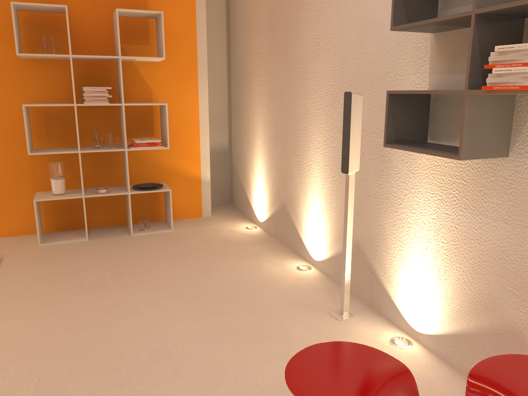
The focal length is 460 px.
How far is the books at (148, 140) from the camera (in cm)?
425.0
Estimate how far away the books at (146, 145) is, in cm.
426.8
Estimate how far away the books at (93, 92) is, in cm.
406.4
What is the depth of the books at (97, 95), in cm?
405.8
